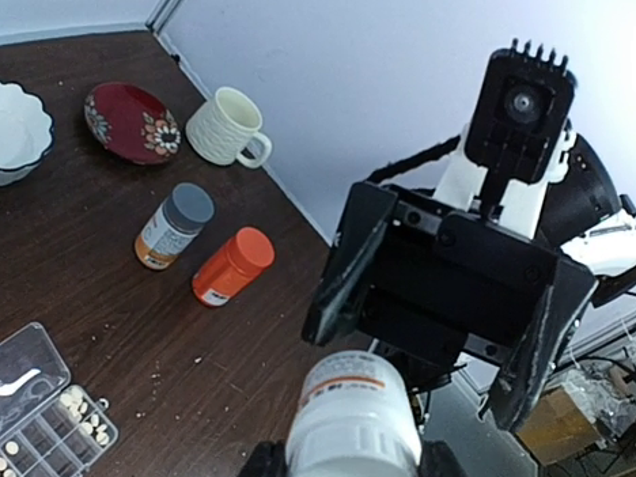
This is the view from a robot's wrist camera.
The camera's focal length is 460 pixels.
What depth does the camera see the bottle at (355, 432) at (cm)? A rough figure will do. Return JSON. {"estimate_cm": 9}
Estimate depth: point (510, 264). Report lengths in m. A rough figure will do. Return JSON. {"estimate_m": 0.18}
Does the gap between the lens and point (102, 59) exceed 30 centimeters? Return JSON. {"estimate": true}
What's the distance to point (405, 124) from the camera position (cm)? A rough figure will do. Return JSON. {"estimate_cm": 73}
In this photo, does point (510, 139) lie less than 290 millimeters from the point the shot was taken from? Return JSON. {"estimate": true}
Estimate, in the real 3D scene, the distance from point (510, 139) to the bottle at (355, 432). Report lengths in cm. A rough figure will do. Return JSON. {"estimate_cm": 13}
